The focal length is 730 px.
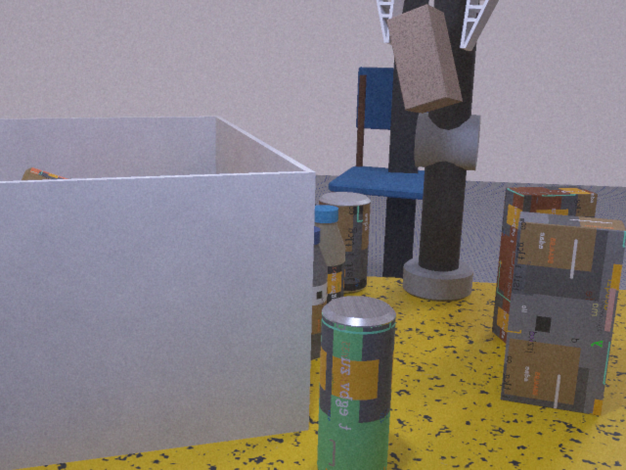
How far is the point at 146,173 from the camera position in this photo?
91.1cm

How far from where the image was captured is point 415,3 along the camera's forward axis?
2.666m

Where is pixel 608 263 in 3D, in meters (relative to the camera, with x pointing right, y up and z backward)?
(0.248, -0.024, -0.622)

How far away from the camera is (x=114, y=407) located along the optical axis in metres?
0.559

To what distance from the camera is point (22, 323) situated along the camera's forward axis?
521 millimetres

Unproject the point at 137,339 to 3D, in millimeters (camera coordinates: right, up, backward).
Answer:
(-133, -79, -551)

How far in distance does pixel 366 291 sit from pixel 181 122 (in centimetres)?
32.0

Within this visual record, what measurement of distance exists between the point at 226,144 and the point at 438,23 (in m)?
0.346

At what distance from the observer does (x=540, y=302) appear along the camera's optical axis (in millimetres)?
646

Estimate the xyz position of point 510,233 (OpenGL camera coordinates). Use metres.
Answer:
(0.210, 0.002, -0.787)

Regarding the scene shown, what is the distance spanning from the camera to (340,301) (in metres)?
0.535

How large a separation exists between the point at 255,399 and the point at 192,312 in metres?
0.095

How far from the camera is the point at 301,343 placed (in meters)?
0.594

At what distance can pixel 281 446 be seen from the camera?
1.941 ft

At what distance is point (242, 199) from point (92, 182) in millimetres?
109

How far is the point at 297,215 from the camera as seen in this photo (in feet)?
1.851

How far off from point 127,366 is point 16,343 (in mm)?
83

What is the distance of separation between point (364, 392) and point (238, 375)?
119 mm
